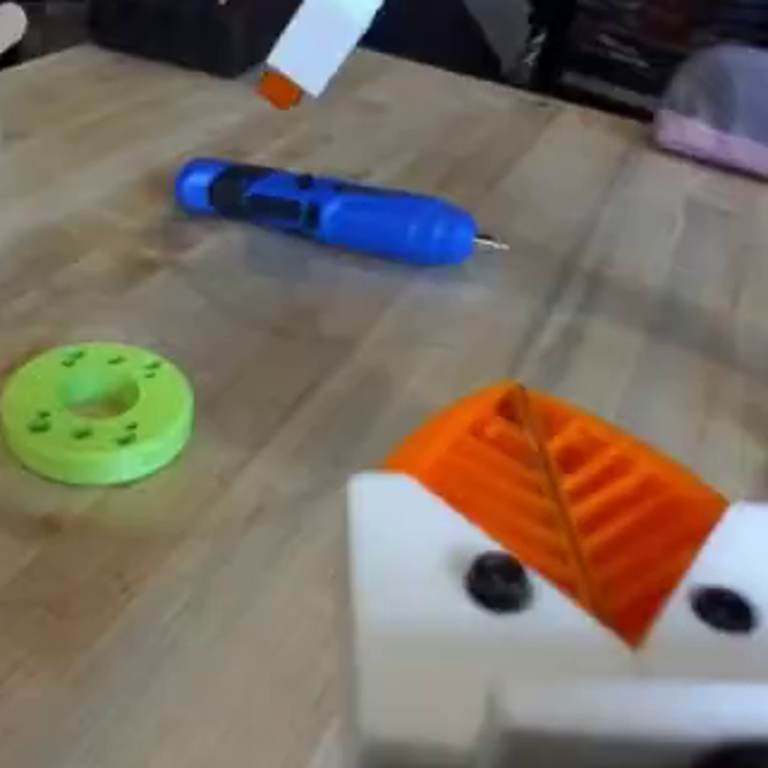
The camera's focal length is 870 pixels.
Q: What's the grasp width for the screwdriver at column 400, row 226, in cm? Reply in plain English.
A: From the image, the width of the screwdriver at column 400, row 226 is estimated at 4.2 cm.
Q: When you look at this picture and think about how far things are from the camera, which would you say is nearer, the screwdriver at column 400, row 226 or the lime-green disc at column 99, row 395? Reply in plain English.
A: Between the screwdriver at column 400, row 226 and the lime-green disc at column 99, row 395, the one closer to the camera is the lime-green disc.
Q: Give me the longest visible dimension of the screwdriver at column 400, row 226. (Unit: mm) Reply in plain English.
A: The actual length of the screwdriver at column 400, row 226 is close to 237 mm.
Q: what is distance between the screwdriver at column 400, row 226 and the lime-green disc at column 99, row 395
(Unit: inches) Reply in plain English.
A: From the screwdriver at column 400, row 226 to the lime-green disc at column 99, row 395 it is 9.3 in.
